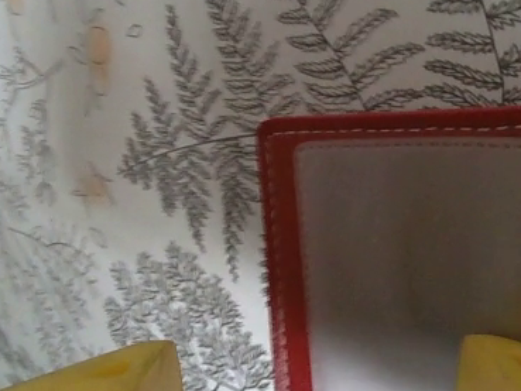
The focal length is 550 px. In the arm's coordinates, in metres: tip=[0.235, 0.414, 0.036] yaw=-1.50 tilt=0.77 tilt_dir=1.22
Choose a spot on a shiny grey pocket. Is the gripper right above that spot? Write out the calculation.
Shiny grey pocket: pixel (468, 239)
Where the gripper would land: (378, 329)
Offset right in the image ≈ 0.018 m
Offset up in the image ≈ 0.021 m
Image right, in the arm's axes = (cos(yaw), sin(yaw)) = (cos(-1.50), sin(-1.50)) = (0.071, -0.997)
Image up, in the arm's axes = (-sin(yaw), cos(yaw)) = (0.997, 0.071)
Move = offset right × image right + offset up × image up = 0.018 × (0.071, -0.997) + 0.021 × (0.997, 0.071) = (0.022, -0.016) m
New position = tip + move = (0.235, 0.414) + (0.022, -0.016) = (0.257, 0.398) m
Distance to move = √(0.022² + (-0.016)²) = 0.027 m
Lined up (within 0.02 m)? 0.027 ≥ 0.02, so no
